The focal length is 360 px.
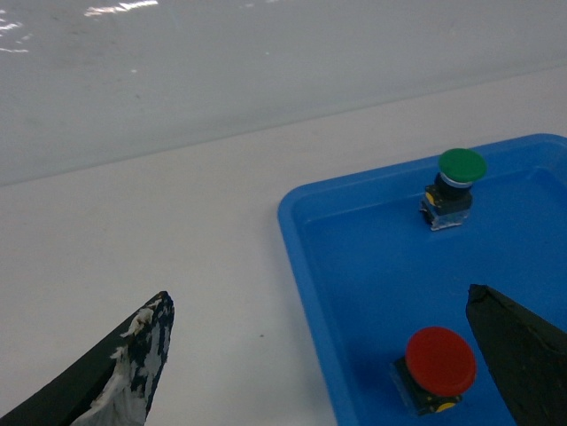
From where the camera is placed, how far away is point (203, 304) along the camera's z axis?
12.30 inches

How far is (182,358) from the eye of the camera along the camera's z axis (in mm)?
284

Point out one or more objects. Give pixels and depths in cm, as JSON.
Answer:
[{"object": "red button", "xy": [440, 362], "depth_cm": 19.7}]

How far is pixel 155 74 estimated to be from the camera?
42.0cm

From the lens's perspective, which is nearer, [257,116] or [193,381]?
[193,381]

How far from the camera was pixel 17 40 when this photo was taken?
0.369 m

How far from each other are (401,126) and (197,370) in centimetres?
36.4

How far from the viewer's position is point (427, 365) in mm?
197

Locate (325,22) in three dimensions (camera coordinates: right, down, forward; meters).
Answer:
(0.040, -0.243, 0.431)

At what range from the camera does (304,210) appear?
0.350 metres

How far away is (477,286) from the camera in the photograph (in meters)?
0.097

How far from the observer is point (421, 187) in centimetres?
36.7

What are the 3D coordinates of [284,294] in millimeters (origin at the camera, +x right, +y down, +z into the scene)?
(-7, 62, 313)

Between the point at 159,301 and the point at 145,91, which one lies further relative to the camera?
the point at 145,91

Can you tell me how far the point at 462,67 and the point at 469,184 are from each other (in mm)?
306

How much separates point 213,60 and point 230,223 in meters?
0.205
